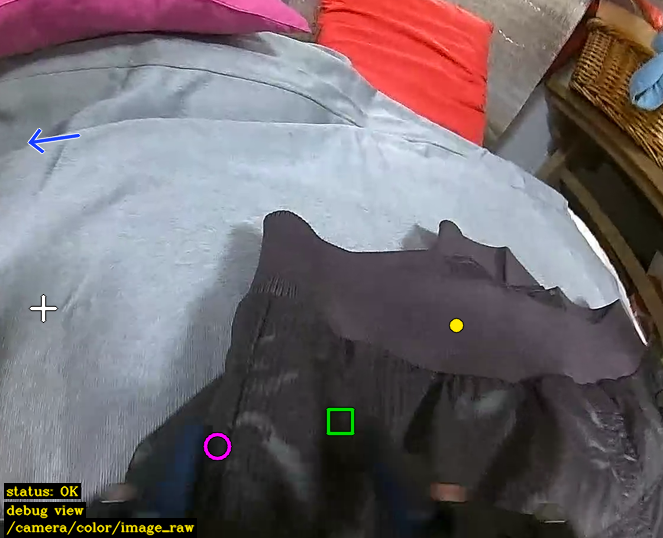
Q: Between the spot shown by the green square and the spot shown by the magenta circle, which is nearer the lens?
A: spot shown by the magenta circle
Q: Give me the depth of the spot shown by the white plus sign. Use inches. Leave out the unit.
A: 5.9
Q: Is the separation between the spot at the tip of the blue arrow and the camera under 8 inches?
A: no
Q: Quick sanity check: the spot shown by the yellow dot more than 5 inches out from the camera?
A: yes
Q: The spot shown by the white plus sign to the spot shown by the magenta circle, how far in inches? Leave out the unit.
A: 5.2
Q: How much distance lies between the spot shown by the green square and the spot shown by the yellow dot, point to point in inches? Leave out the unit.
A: 4.5
